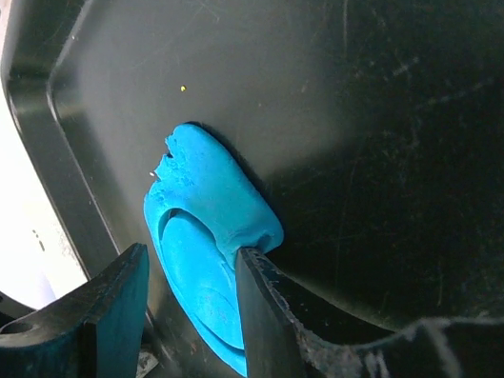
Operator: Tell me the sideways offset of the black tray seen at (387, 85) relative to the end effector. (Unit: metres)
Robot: Right: 0.039 m
